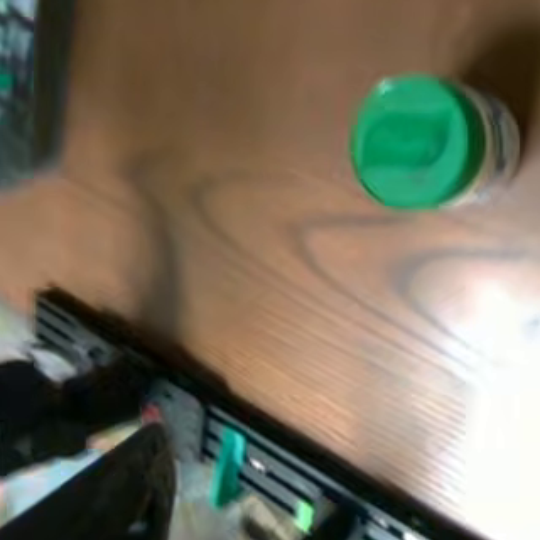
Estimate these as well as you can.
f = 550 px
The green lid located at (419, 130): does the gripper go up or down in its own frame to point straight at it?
up
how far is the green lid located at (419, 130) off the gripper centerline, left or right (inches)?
right 1.2 in
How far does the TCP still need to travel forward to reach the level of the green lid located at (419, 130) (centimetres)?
19.3 cm
